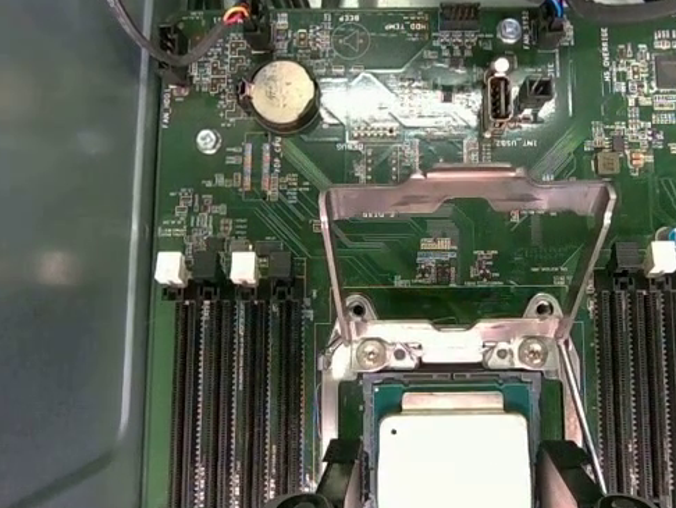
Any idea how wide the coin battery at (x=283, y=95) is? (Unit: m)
about 0.024 meters
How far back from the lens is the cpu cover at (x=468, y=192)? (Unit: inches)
about 6.7 inches
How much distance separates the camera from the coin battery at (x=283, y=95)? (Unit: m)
about 0.168 meters
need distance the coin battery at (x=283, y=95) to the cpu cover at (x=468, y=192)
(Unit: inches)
about 2.5 inches
